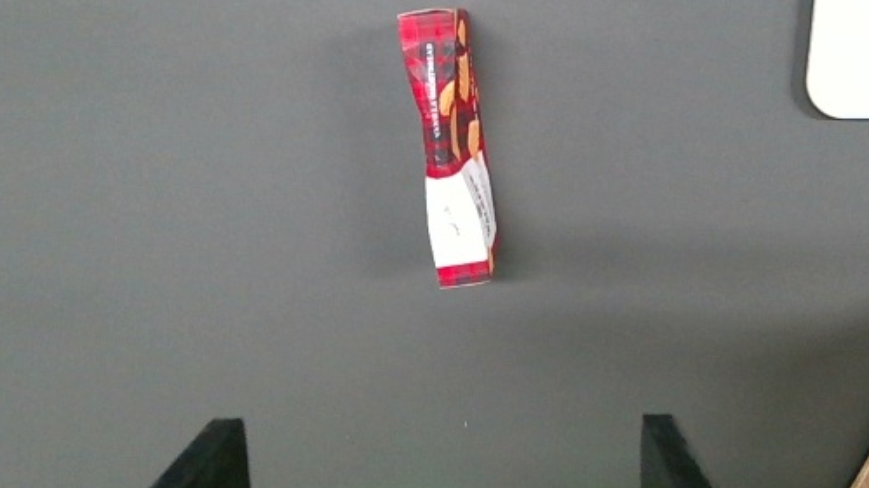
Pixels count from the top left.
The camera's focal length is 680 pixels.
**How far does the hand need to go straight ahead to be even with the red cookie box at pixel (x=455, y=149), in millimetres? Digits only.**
364

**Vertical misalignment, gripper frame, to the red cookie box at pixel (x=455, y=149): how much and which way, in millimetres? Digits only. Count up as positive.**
+35

